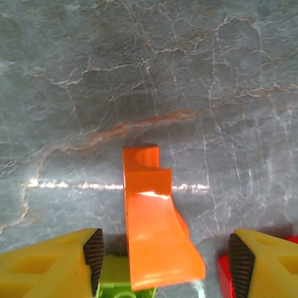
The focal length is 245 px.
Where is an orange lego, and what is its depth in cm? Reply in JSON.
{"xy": [153, 230], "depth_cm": 10.8}
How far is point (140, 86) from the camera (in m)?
0.118
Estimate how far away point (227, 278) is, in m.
0.147
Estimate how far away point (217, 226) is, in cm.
15.5
